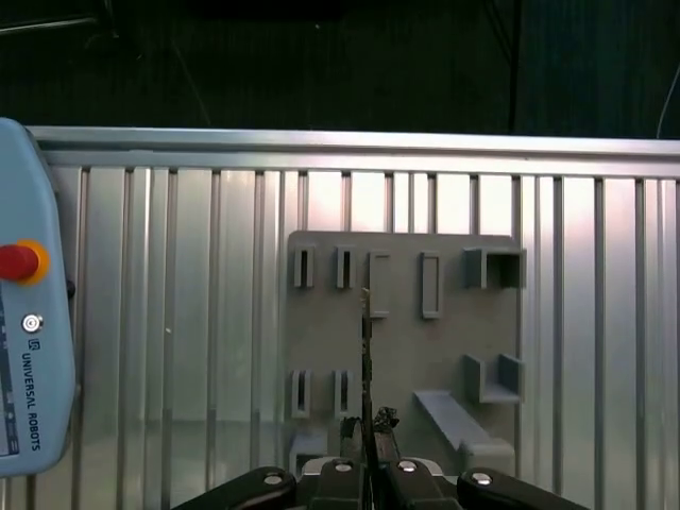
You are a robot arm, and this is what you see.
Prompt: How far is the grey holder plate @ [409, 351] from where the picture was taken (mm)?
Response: Roughly 374mm.

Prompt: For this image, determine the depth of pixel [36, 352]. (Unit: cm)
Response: Roughly 33.8cm.

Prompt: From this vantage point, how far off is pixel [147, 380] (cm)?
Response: Roughly 37.5cm.

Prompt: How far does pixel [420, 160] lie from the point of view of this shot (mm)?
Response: Roughly 386mm.

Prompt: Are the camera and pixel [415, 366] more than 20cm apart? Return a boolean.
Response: True

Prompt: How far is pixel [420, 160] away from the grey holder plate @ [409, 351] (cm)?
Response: Roughly 17.3cm.

